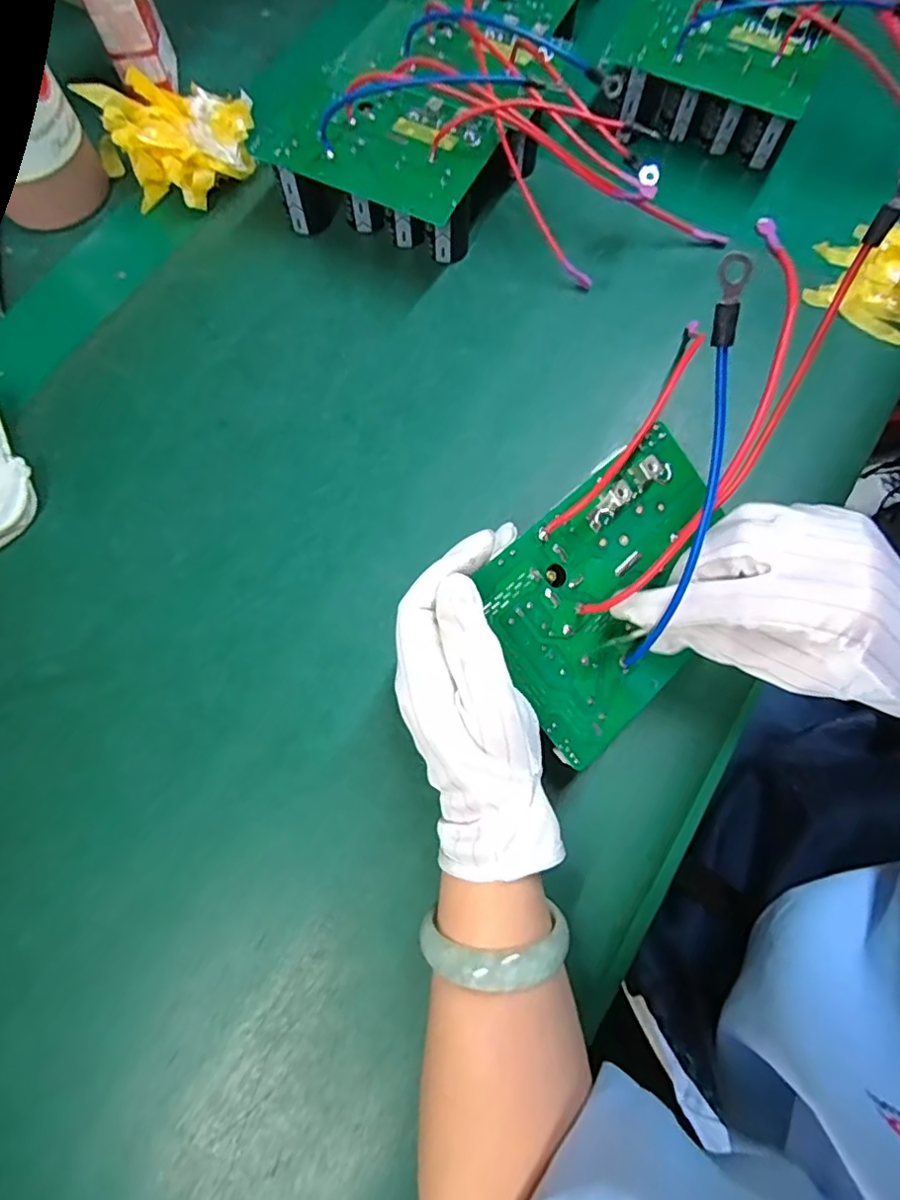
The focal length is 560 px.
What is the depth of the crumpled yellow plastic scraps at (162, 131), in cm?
43.9
